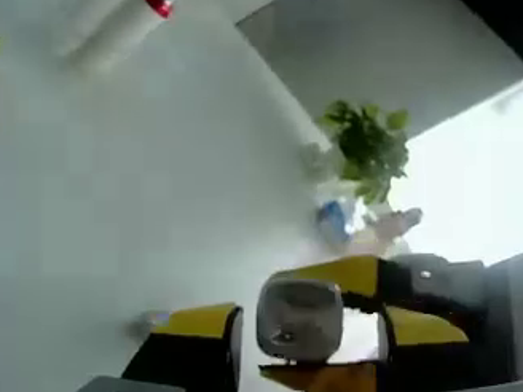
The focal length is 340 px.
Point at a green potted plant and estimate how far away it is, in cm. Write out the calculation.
Location: (369, 142)
Opposite edges: (363, 105), (363, 199)
Apparent size = 199 − 105 = 94 px
True size ≈ 33.4 cm
Depth = focal length × true size ÷ apparent size = 340 × 33.4 ÷ 94 = 120.8 cm
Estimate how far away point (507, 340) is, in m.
0.132
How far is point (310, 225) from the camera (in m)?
0.831
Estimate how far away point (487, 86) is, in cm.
249.7
